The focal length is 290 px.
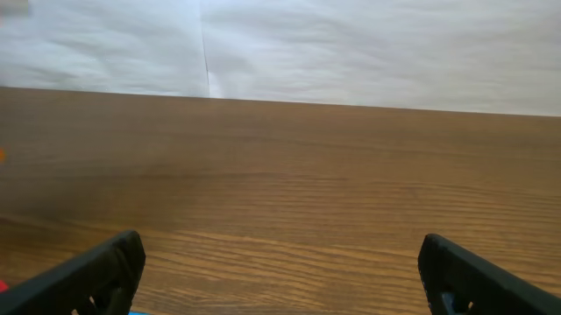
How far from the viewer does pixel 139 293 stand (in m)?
0.263

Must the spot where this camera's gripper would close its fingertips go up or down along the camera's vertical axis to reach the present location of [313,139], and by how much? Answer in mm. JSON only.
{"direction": "up", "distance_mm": 68}

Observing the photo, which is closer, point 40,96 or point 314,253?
point 314,253

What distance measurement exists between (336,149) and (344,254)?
0.705 ft

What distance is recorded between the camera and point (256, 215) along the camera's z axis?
352 millimetres

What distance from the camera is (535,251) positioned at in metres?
0.313

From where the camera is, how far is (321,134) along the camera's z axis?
0.522 meters

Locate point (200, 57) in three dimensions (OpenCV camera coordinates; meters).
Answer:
(-0.167, -0.219, 0.606)

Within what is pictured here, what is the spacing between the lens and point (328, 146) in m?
0.488

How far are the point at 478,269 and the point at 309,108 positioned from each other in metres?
0.559

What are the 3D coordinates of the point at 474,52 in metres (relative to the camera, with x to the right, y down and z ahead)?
(0.372, -0.205, 0.541)

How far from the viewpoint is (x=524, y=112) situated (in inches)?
23.51

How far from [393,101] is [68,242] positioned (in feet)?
1.977

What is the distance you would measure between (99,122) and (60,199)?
22.5 cm

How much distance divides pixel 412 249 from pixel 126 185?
373 millimetres

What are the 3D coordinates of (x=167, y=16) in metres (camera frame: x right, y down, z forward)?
(-0.220, -0.287, 0.565)

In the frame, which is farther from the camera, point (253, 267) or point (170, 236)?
point (170, 236)

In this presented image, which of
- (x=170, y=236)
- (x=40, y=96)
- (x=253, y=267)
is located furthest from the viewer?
(x=40, y=96)

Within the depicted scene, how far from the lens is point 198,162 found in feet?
1.462

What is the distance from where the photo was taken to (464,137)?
0.520 m

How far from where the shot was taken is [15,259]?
0.291 m

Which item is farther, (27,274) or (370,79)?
(370,79)

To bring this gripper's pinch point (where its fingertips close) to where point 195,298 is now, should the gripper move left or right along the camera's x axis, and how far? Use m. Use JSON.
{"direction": "left", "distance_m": 0.076}

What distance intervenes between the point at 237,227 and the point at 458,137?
434 mm

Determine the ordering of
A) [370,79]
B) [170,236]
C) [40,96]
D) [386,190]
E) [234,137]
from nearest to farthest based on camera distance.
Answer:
[170,236] → [386,190] → [234,137] → [370,79] → [40,96]

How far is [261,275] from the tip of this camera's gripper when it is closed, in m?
0.202

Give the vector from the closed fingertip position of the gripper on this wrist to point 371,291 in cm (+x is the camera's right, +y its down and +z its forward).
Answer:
(8.7, 9.4, 17.0)
